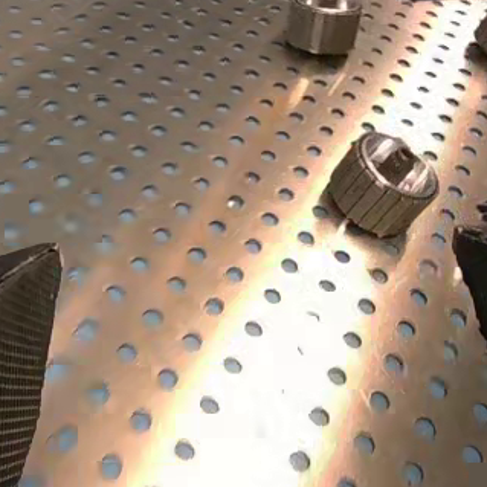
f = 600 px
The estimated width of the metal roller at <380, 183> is 3 centimetres.
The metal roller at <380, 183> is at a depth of 22 centimetres.
